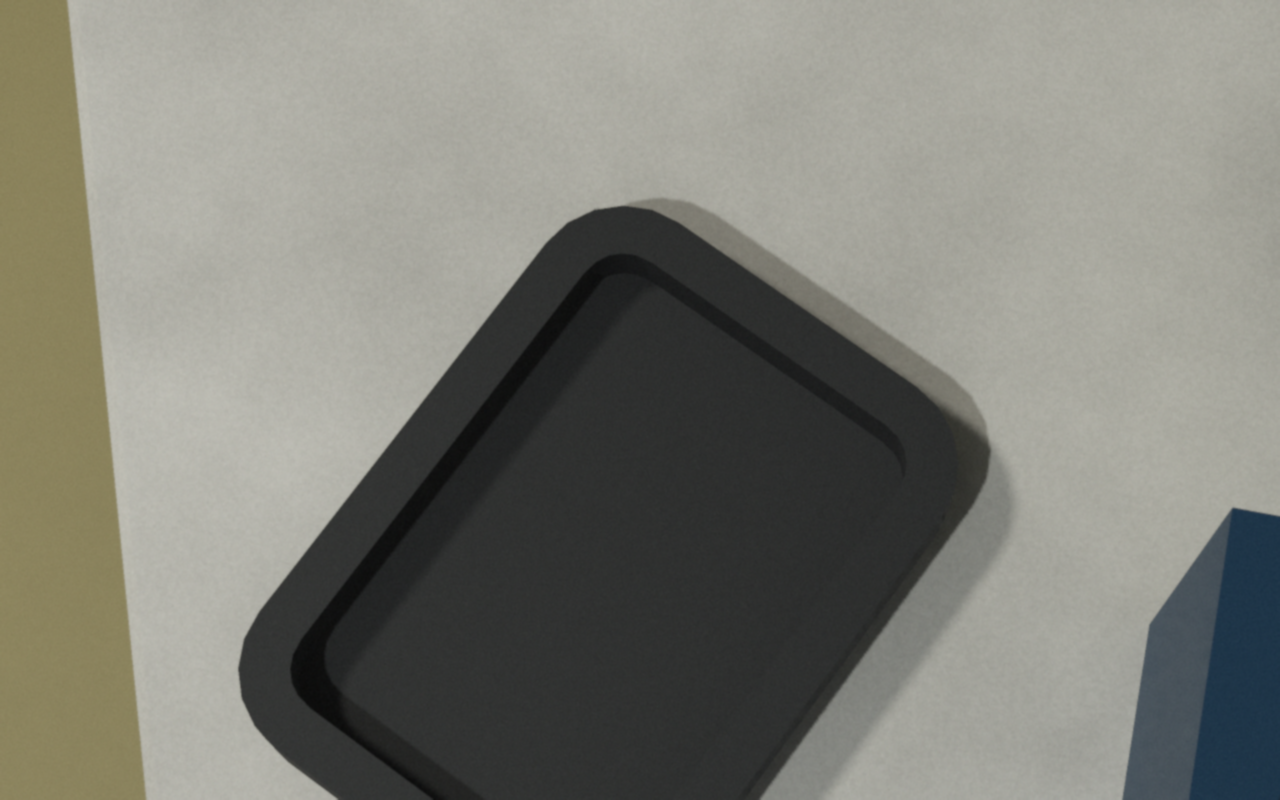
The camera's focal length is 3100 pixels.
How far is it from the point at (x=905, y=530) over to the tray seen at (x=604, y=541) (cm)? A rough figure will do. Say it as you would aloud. Five centimetres
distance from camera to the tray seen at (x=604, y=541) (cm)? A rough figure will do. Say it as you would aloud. Forty-six centimetres
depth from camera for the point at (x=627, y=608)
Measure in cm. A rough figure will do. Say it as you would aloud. Forty-six centimetres
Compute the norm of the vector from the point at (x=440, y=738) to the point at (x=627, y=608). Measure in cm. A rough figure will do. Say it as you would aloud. Three centimetres
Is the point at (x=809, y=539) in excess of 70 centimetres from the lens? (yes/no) No
